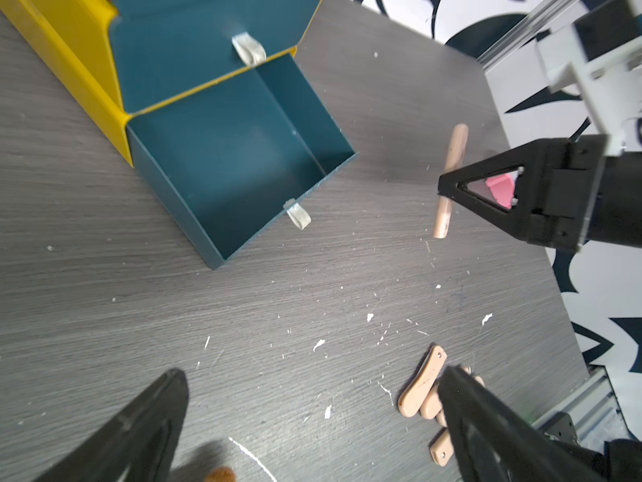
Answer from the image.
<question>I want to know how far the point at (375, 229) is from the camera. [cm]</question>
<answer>37.5 cm.</answer>
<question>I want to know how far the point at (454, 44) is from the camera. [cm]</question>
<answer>67.9 cm.</answer>
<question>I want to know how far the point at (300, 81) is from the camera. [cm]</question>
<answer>29.1 cm.</answer>
